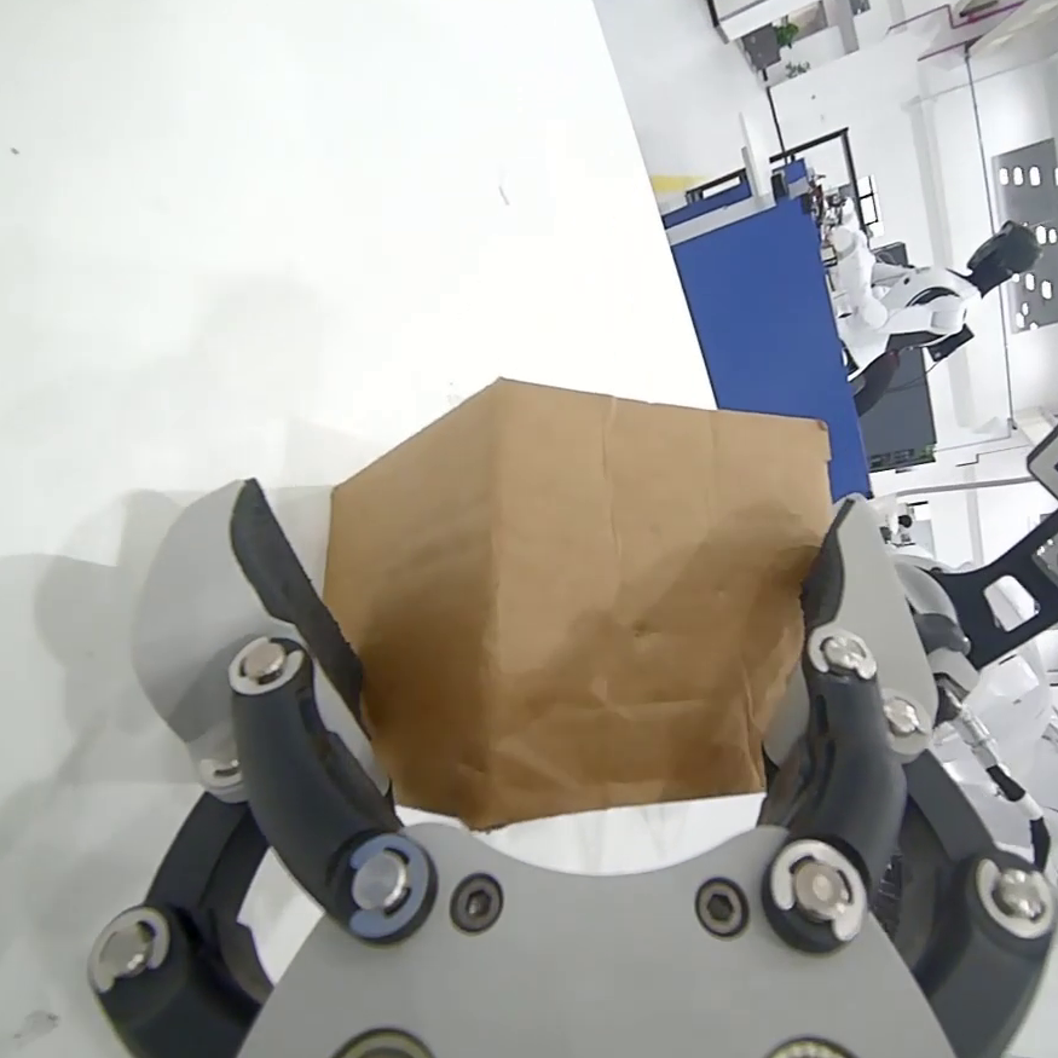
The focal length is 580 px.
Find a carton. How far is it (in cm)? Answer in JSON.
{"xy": [566, 600], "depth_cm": 11.0}
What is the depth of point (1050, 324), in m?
7.195
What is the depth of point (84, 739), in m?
0.104
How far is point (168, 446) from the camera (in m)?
0.128
